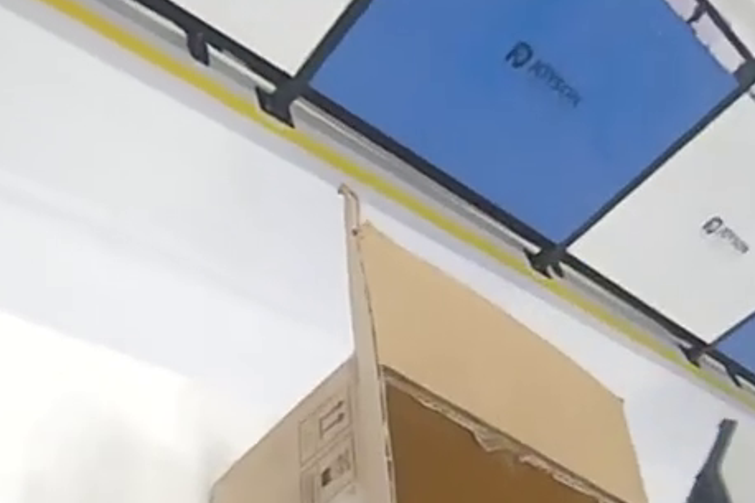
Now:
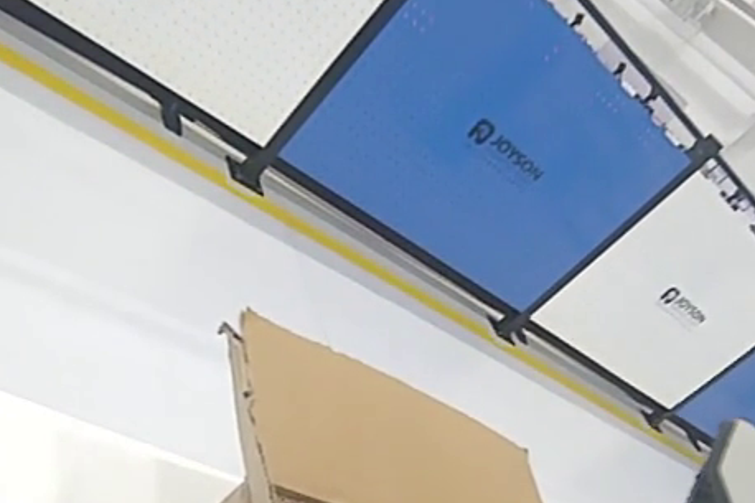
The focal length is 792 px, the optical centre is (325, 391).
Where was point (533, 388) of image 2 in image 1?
[569, 322]
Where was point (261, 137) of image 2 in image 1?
[290, 66]
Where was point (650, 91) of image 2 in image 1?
[696, 9]
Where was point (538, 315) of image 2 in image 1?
[575, 248]
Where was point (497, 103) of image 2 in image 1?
[535, 23]
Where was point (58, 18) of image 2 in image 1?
out of view
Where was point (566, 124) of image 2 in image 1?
[608, 46]
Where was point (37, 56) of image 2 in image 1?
out of view
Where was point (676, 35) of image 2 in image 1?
out of view
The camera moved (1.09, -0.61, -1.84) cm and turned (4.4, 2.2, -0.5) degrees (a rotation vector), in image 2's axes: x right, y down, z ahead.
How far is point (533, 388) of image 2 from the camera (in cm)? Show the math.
In image 1: (569, 322)
Lens distortion: small
With the camera's turn undone = (569, 322) rotated by (-4.4, -2.2, 0.5) degrees = (536, 385)
Parallax in x = 536 - 533 = 3 px, too small to triangulate
Depth ≈ 332.0 cm
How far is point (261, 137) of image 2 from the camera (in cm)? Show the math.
In image 1: (290, 66)
Lens distortion: small
With the camera's turn undone = (290, 66) rotated by (-4.4, -2.2, 0.5) degrees = (263, 134)
Parallax in y = 134 - 137 = -3 px, too small to triangulate
Depth ≈ 261.9 cm
